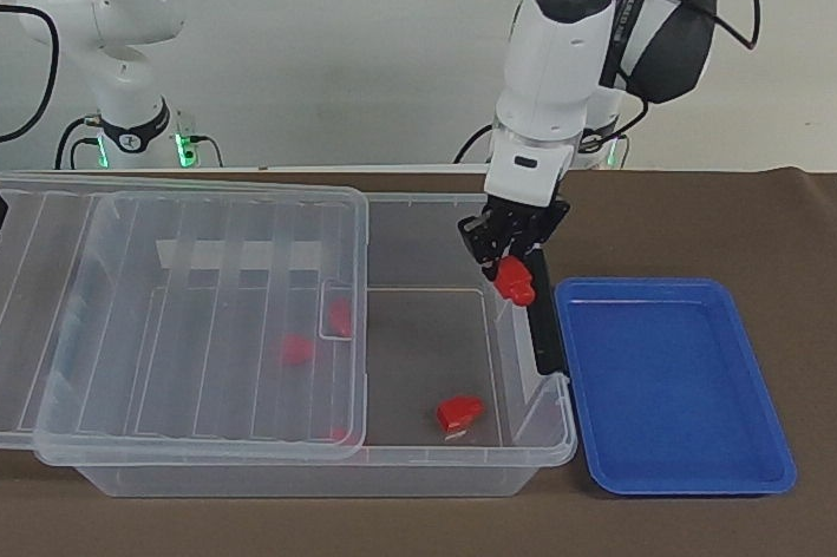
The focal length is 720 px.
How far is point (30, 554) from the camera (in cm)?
86.3
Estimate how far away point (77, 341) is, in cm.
83.5
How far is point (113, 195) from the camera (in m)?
0.96
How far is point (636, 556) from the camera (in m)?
0.88
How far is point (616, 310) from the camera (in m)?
1.08
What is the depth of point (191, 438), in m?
0.76
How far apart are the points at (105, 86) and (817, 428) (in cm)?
118.4
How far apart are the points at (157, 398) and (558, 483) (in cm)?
51.1
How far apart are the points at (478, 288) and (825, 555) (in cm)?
55.6
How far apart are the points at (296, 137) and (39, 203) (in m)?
1.12
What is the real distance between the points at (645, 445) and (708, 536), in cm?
13.0
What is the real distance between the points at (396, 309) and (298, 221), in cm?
22.1
